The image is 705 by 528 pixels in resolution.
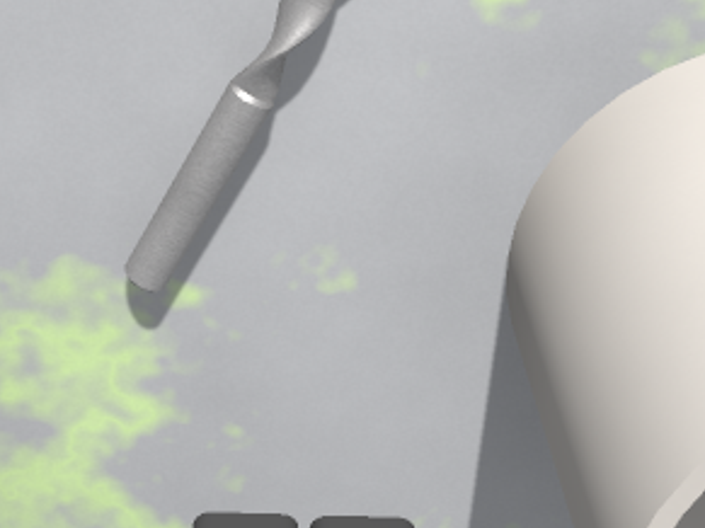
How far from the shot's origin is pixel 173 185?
20.4cm

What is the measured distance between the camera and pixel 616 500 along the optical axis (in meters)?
0.16

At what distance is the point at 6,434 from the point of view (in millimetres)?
236

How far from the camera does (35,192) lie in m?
0.21

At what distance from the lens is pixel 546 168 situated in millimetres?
213

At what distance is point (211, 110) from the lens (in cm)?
20.3

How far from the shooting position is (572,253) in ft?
0.63
